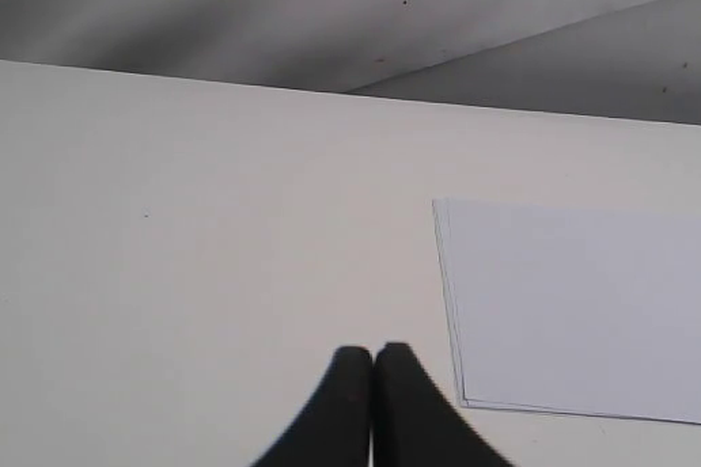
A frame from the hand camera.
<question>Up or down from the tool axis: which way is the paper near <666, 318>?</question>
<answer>down</answer>
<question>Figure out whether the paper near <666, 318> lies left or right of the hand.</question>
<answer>right</answer>
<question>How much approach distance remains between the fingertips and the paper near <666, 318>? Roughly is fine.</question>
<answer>28cm</answer>
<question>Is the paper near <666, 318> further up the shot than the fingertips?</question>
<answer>yes</answer>
